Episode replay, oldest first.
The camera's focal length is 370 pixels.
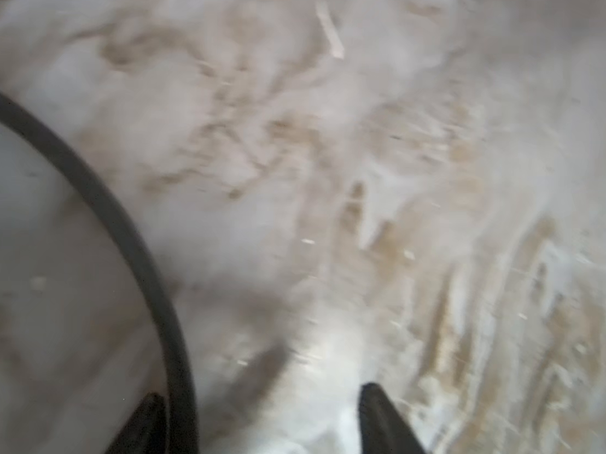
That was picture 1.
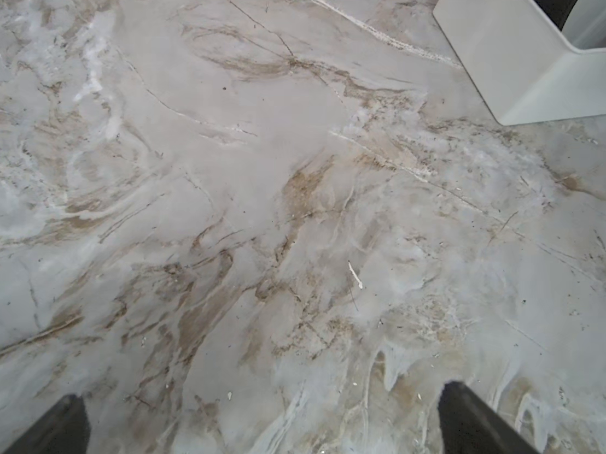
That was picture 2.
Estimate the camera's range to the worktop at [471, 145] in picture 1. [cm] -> 14.8
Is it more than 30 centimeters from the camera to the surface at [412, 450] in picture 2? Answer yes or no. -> No.
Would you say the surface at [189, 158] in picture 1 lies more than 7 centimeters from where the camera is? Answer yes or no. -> Yes.
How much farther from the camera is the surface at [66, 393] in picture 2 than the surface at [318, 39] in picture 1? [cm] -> 7.6
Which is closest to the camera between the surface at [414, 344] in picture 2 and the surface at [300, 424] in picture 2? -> surface at [300, 424] in picture 2
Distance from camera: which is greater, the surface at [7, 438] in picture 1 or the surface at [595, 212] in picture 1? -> surface at [595, 212] in picture 1
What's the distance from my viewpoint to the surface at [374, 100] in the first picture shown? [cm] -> 12.7
